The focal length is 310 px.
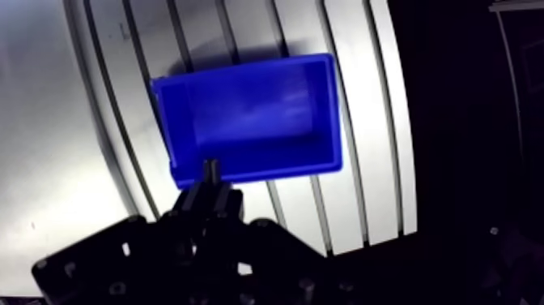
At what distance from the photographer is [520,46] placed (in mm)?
1116

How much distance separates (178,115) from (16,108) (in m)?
0.24

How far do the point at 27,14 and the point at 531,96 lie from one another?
1.94 meters

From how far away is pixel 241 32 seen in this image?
300 millimetres

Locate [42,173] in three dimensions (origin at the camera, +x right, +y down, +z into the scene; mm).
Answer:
(-306, 16, 338)

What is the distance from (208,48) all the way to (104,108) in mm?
142

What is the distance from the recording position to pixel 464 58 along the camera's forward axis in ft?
3.75

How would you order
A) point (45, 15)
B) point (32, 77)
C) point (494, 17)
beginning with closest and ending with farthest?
point (45, 15) < point (32, 77) < point (494, 17)

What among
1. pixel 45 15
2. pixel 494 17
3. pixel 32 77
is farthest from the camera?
pixel 494 17

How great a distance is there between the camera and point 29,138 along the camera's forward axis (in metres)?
0.32

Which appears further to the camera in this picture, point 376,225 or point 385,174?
point 376,225

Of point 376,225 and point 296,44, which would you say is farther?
point 376,225

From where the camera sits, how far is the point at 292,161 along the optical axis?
28.9 cm

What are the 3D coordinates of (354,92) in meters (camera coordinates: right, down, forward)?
(0.092, -0.073, 0.321)

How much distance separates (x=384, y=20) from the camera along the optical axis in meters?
0.29

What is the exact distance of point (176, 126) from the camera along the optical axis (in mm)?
306

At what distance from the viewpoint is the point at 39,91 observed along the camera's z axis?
303 mm

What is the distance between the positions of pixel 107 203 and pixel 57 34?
219mm

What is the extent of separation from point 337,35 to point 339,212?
20.5 centimetres

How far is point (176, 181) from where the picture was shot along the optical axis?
0.932ft

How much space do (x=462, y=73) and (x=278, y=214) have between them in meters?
1.25

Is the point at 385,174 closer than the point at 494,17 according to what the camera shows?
Yes

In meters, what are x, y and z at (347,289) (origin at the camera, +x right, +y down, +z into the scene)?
(0.025, 0.040, 0.089)
